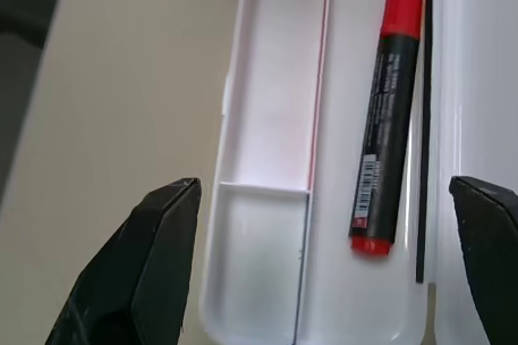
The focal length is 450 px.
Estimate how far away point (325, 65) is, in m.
0.208
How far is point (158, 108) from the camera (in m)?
0.203
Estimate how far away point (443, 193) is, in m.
0.183
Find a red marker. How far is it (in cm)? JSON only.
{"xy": [385, 124], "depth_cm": 18.7}
